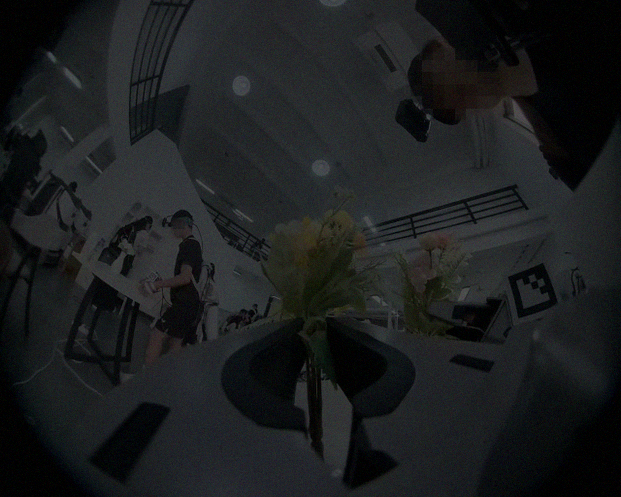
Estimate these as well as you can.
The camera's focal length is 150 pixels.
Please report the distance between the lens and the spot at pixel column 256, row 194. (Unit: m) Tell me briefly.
6.52 m, roughly.
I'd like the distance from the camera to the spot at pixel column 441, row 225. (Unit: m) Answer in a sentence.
It's roughly 2.49 m from the lens.
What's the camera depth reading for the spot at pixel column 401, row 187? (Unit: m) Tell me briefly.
3.83 m from the camera.
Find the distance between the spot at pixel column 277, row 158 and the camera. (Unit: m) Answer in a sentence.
The depth is 5.08 m.
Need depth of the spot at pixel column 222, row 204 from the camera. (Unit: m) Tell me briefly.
Looks like 7.15 m.
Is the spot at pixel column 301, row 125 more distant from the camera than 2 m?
yes
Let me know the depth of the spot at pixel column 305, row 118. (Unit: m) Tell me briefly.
Approximately 3.67 m.
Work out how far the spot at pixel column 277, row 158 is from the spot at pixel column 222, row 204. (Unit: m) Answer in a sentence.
It's about 4.28 m.
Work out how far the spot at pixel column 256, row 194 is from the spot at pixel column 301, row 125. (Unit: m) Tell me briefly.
About 3.77 m apart.
